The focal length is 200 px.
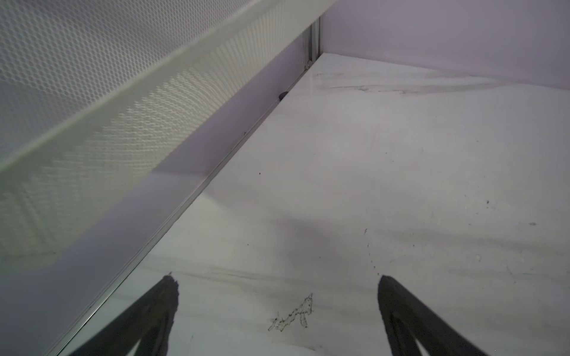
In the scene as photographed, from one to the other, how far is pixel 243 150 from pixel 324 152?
4.86 inches

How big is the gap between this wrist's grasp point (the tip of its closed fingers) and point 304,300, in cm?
11.1

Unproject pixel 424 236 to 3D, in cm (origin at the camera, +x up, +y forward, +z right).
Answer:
(-5.7, 20.0, 14.5)

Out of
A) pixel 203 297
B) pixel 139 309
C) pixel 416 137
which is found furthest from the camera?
pixel 416 137

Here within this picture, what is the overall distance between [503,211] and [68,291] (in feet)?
1.50

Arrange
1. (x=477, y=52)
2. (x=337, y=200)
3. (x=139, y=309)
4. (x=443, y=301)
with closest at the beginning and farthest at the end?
(x=139, y=309)
(x=443, y=301)
(x=337, y=200)
(x=477, y=52)

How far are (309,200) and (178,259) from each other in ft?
0.54

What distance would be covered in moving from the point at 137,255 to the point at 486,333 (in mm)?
350

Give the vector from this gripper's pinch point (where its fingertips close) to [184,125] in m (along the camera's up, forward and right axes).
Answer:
(0.079, 0.025, -0.056)

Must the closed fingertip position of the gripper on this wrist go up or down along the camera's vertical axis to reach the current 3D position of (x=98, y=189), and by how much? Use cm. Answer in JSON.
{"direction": "up", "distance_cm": 4.5}

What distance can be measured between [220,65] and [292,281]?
0.598ft

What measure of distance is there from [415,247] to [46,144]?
0.26 m

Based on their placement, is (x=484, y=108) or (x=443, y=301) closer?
(x=443, y=301)

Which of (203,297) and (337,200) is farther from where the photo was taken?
(337,200)

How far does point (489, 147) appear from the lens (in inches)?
9.69

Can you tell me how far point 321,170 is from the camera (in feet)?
0.88

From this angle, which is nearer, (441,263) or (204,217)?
(441,263)

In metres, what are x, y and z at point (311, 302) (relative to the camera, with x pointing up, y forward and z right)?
(-0.109, 0.184, 0.029)

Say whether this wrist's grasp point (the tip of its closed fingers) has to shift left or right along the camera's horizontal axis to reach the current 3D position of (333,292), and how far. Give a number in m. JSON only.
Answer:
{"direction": "right", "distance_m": 0.051}

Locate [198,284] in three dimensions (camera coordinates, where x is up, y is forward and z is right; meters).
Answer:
(-0.106, 0.209, -0.085)

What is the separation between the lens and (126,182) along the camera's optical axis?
0.345 ft

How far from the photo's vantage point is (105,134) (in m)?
0.08

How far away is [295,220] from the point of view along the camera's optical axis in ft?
0.76

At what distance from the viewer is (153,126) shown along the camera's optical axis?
0.10 meters

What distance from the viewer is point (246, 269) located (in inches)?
8.26

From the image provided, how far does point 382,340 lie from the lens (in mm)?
161

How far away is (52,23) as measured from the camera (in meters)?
0.13
